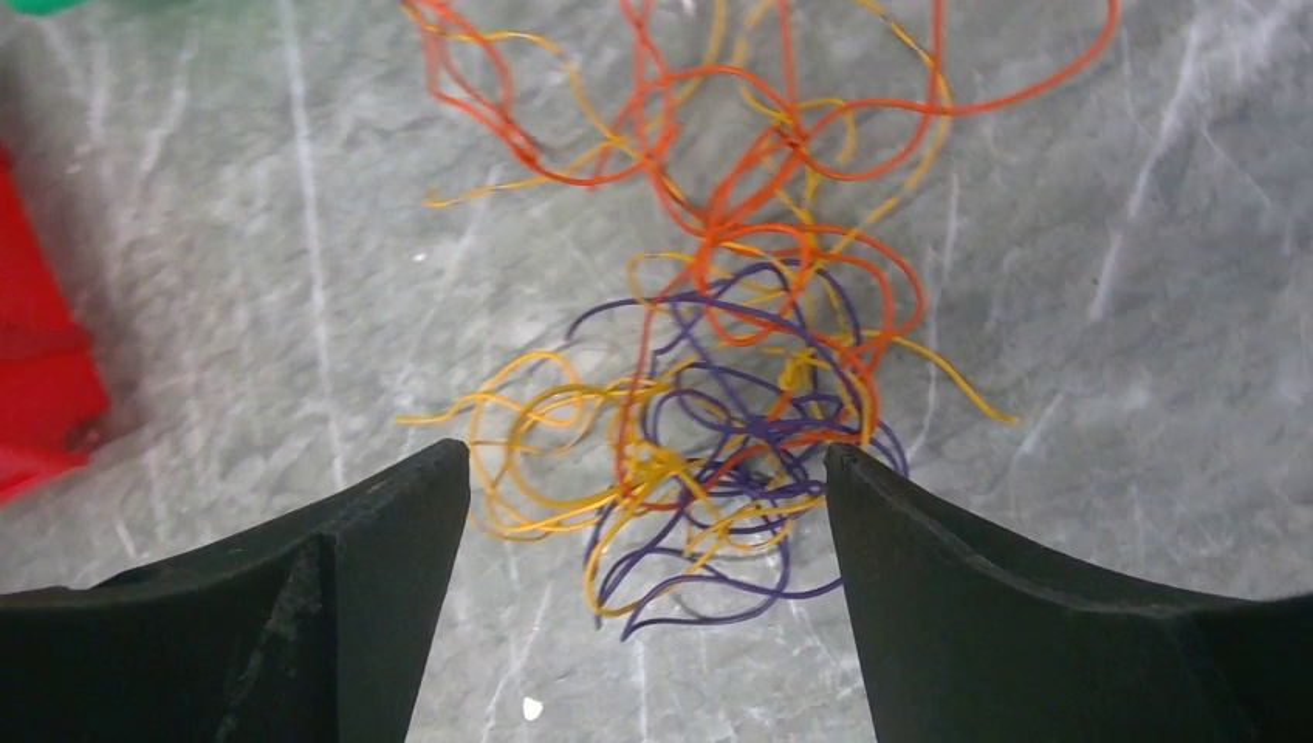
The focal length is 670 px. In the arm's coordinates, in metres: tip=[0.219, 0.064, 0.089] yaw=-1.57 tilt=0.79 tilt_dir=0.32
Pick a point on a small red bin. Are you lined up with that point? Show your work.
Small red bin: at (51, 390)
Spot straight below the gripper: (726, 394)
Error right in the picture ~ -0.287 m
Error up in the picture ~ -0.008 m
Picture right, in the arm's axes = (cos(yaw), sin(yaw)) = (cos(-1.57), sin(-1.57)) = (0.001, -1.000)
Picture up, in the arm's axes = (-sin(yaw), cos(yaw)) = (1.000, 0.001)
Move = error right * picture right + error up * picture up = -0.287 * (0.001, -1.000) + (-0.008) * (1.000, 0.001) = (-0.008, 0.287) m
New position = tip + move = (0.219, 0.064) + (-0.008, 0.287) = (0.211, 0.351) m
Distance to move = sqrt((-0.008)**2 + 0.287**2) = 0.287 m
Lined up (within 0.02 m)? 0.287 >= 0.02, so no
